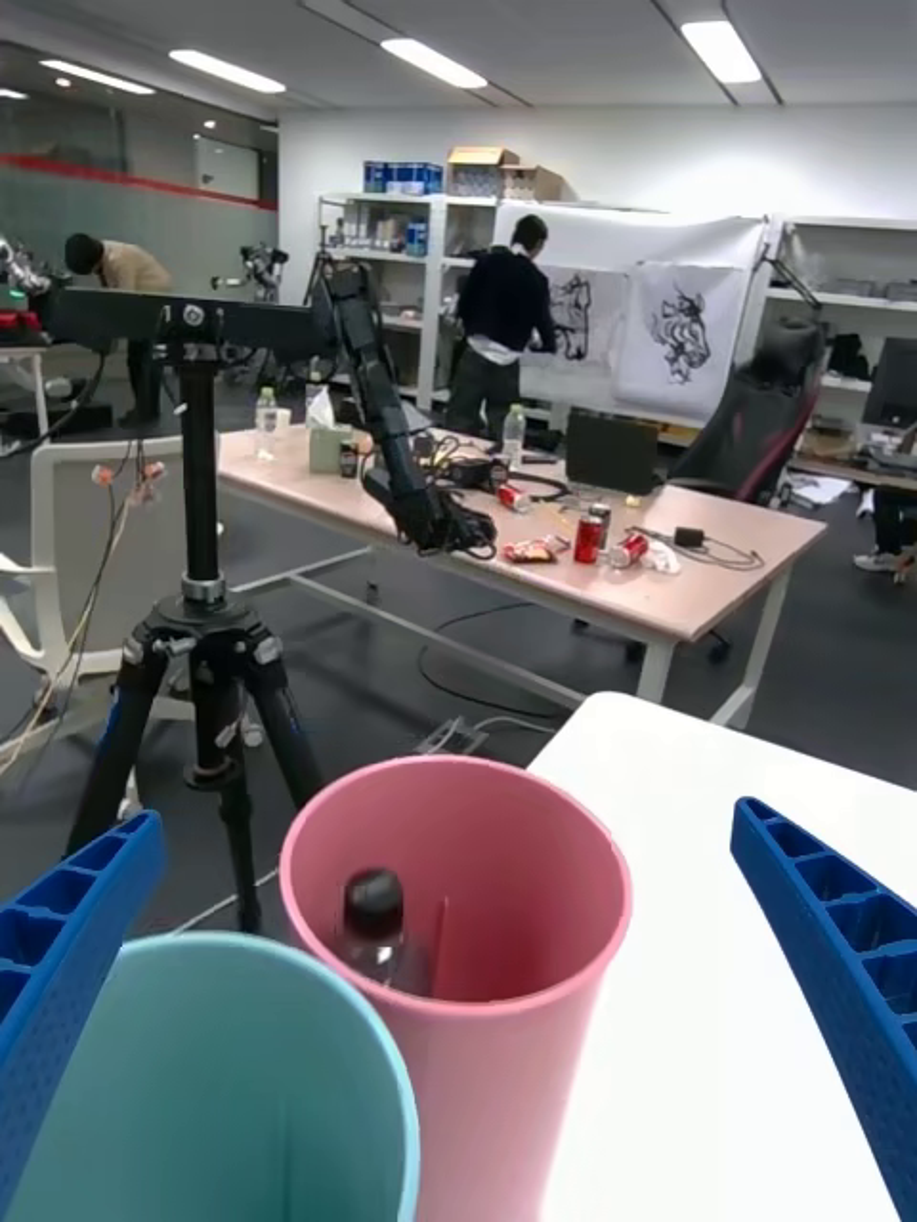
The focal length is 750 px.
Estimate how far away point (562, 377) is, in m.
6.186
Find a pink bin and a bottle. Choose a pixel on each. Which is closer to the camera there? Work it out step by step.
Pink bin: pixel (509, 1032), depth: about 28.7 cm
Bottle: pixel (375, 927), depth: about 37.8 cm
Comparison: 28.7 < 37.8
Closer: pink bin
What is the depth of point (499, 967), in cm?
44.2
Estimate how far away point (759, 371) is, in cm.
291.9
